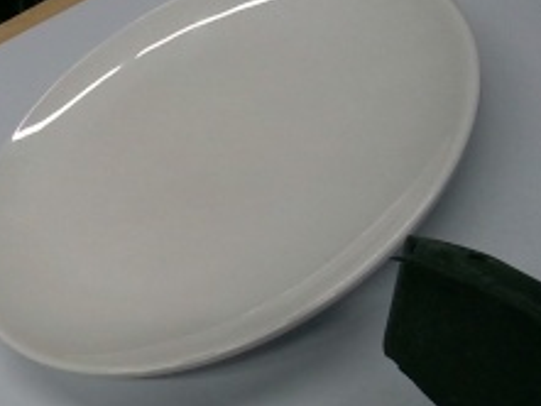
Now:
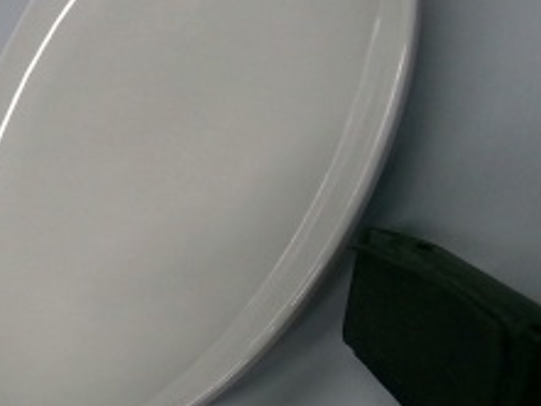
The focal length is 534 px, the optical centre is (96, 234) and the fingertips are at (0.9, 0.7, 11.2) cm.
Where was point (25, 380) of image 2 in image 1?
[30, 302]
